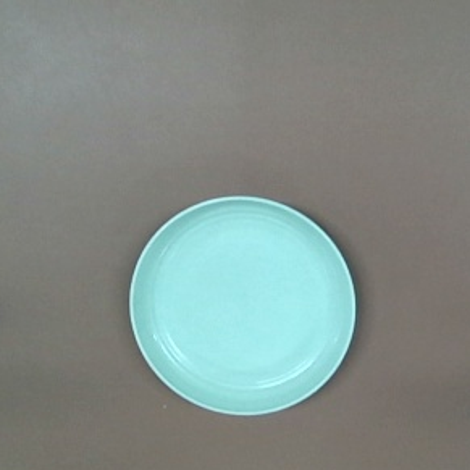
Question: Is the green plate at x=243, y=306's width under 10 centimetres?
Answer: Nope.

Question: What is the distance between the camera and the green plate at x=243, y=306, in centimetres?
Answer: 57.1

